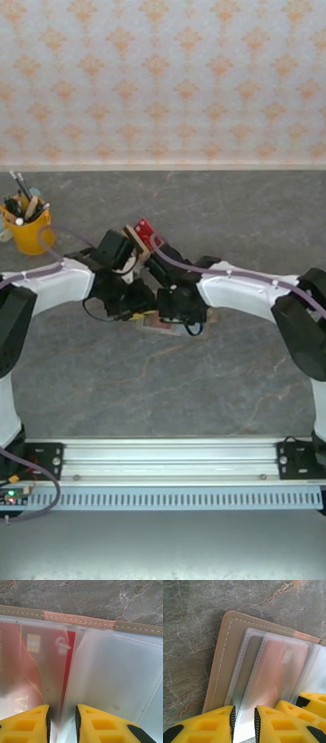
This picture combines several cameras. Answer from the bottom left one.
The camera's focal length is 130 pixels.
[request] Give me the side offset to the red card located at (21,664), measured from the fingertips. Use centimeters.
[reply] Approximately 2.8 centimeters left.
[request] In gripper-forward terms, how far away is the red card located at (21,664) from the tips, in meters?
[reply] The red card located at (21,664): 0.008 meters.
